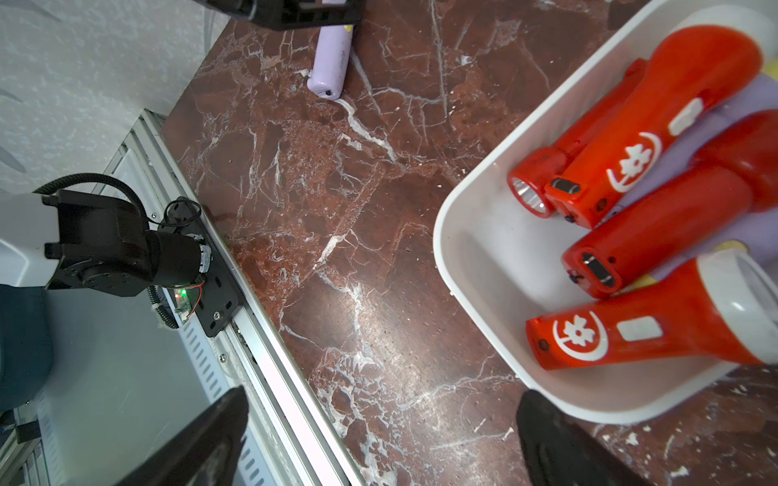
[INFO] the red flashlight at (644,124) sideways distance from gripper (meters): 0.152 to the right
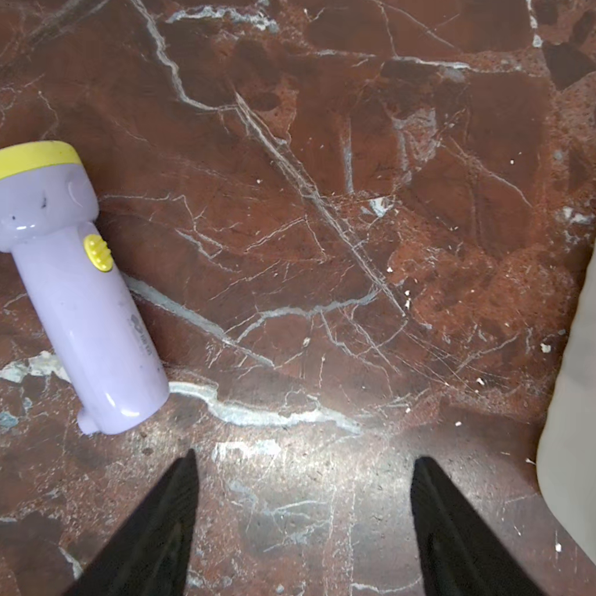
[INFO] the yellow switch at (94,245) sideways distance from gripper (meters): 0.093 to the left
